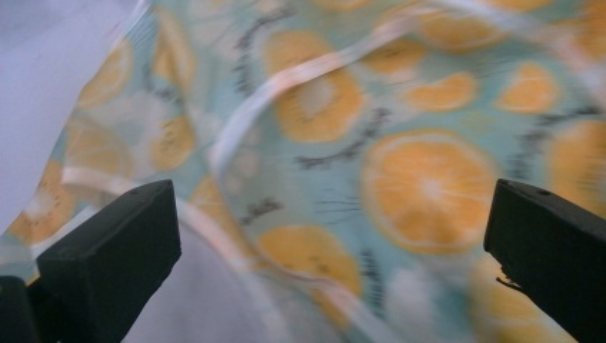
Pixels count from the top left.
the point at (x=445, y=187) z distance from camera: 122 millimetres.
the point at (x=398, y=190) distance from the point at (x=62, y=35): 242 millimetres.
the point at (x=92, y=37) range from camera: 204 millimetres.
